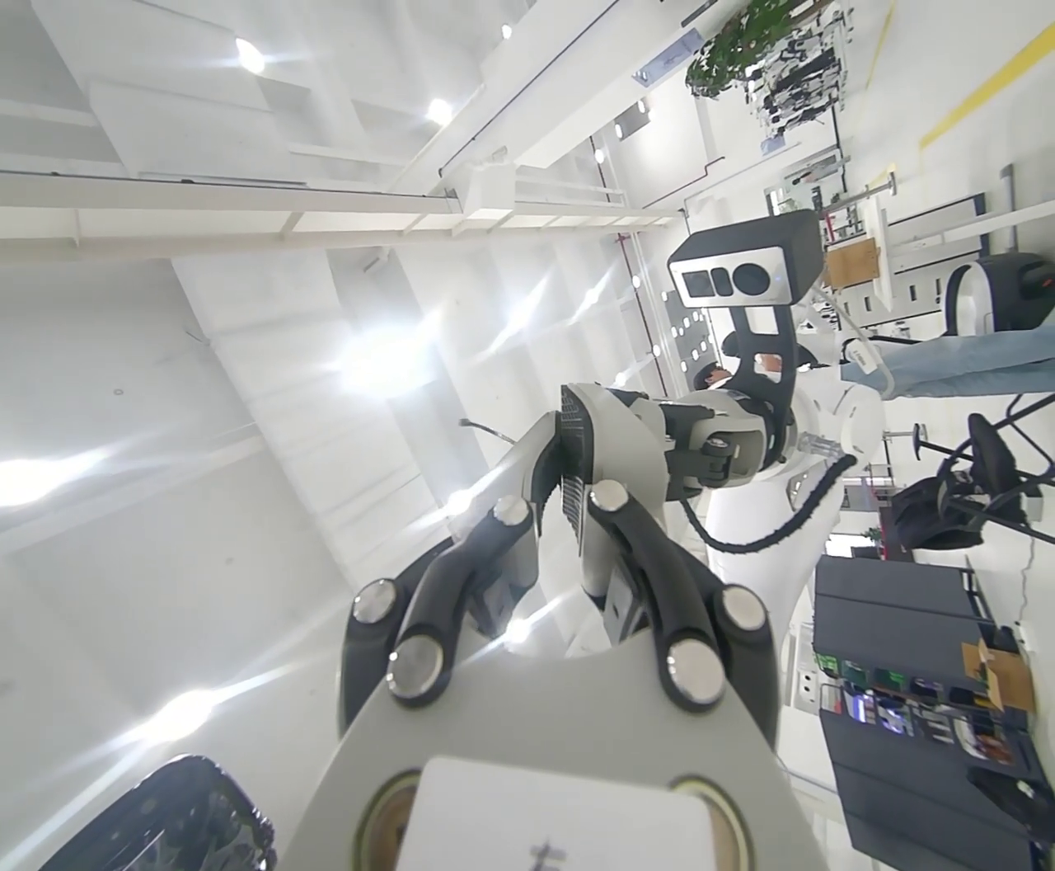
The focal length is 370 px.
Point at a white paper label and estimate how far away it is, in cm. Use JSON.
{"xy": [478, 815], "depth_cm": 4.5}
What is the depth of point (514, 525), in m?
0.085
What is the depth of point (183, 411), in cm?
360.4
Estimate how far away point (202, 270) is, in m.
3.612
